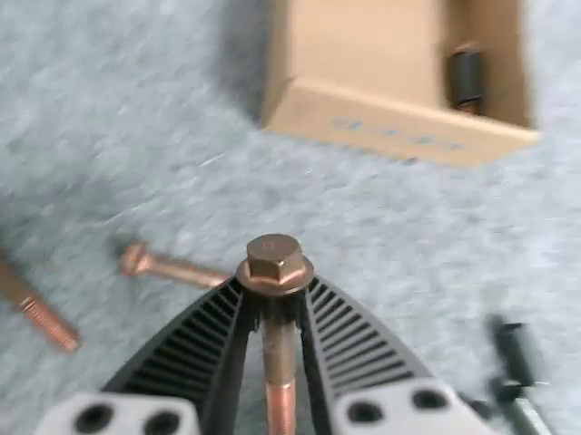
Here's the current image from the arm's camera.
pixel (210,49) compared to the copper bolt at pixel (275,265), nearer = The copper bolt at pixel (275,265)
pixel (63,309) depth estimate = 191 millimeters
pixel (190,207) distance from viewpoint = 219 millimeters
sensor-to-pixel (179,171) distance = 222 millimeters
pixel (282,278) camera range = 112 millimeters
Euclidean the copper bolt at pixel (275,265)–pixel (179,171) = 131 millimeters
